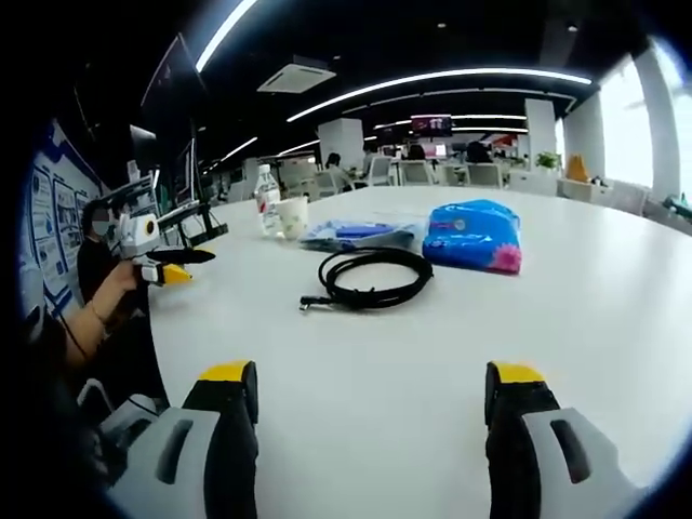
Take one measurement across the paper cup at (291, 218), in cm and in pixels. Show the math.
True size ≈ 5.9 cm
Edge pixels: (281, 221), (308, 215)
Size in pixels = √((308 - 281)² + (221 - 215)²) = 28 px
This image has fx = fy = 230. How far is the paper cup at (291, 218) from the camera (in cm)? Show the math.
Distance = focal length · true size / size in pixels = 230 · 5.9 / 28 = 48.5 cm
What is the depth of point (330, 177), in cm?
355.2
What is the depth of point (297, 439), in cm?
10.4
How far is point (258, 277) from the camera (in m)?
0.324
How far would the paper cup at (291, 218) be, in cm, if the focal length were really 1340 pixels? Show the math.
Distance = focal length · true size / size in pixels = 1340 · 5.9 / 28 = 282.4 cm
